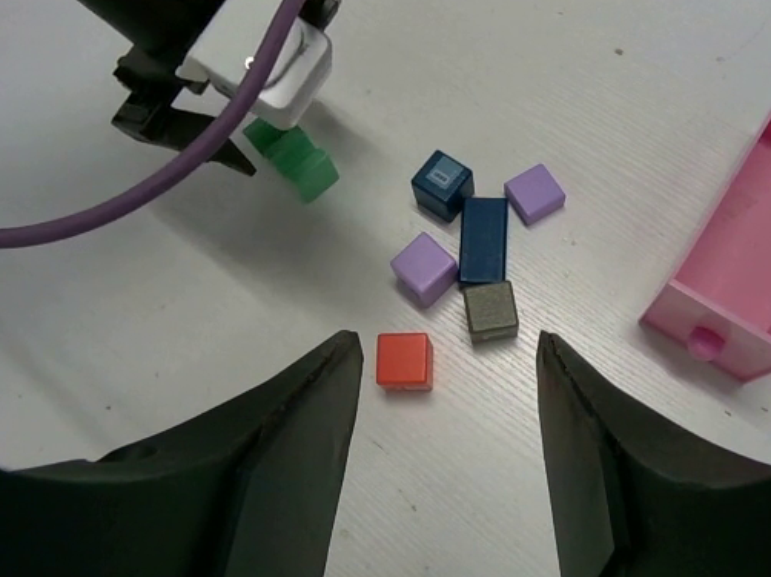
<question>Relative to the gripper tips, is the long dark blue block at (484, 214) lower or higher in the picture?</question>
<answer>higher</answer>
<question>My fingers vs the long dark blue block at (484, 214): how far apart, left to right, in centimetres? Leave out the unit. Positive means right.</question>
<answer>1.2</answer>
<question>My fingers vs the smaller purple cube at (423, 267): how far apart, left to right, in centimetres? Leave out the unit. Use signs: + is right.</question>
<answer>-2.5</answer>
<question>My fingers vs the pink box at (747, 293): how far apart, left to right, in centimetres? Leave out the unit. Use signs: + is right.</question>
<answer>17.9</answer>
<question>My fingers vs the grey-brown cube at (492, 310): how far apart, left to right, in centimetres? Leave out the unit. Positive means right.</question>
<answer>1.6</answer>
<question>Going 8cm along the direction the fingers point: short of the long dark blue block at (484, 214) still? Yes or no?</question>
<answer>yes</answer>
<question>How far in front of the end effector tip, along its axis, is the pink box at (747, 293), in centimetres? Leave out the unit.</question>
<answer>15.3</answer>
